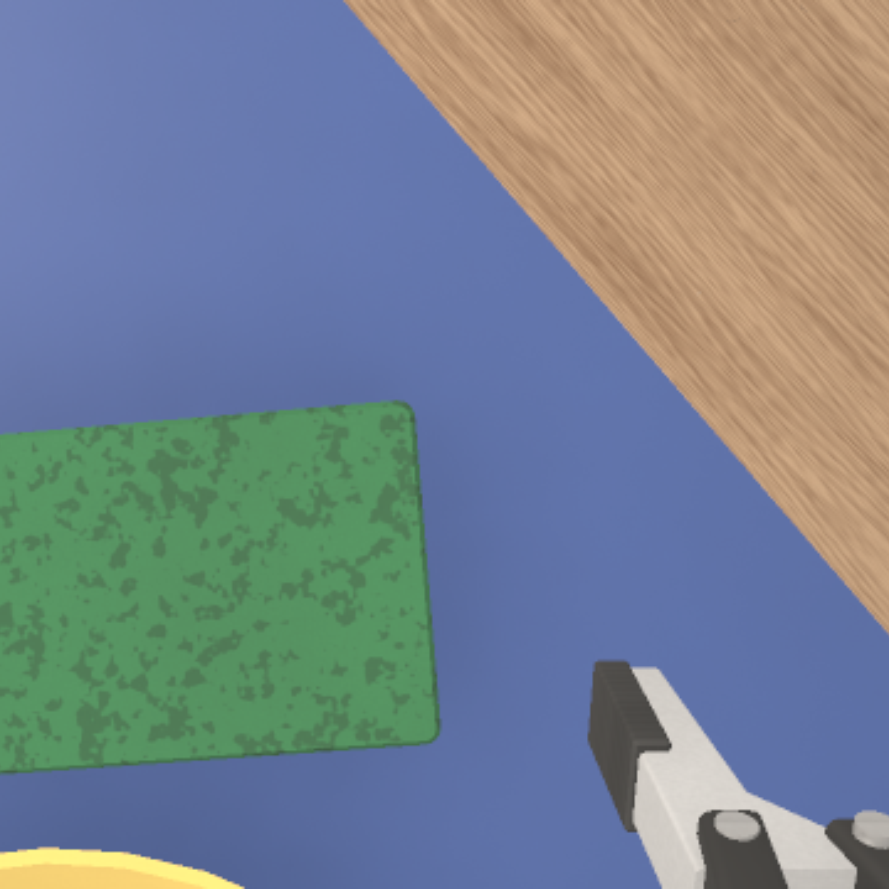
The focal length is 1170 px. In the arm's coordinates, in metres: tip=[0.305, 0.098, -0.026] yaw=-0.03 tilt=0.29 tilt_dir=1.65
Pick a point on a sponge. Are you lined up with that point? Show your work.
Sponge: at (169, 591)
Where the gripper would land: (237, 635)
Gap right in the picture ≈ -0.012 m
Gap up in the picture ≈ 0.009 m
Picture right, in the arm's axes = (cos(yaw), sin(yaw)) = (cos(-0.03), sin(-0.03)) = (1.000, -0.030)
Picture up, in the arm's axes = (-sin(yaw), cos(yaw)) = (0.030, 1.000)
Move = gap right × picture right + gap up × picture up = -0.012 × (1.000, -0.030) + 0.009 × (0.030, 1.000) = (-0.012, 0.009) m
Goal = tip + move = (0.305, 0.098) + (-0.012, 0.009) = (0.293, 0.107) m
Distance to move = √((-0.012)² + 0.009²) = 0.015 m
Lined up (within 0.02 m)? 0.015 < 0.02, so yes
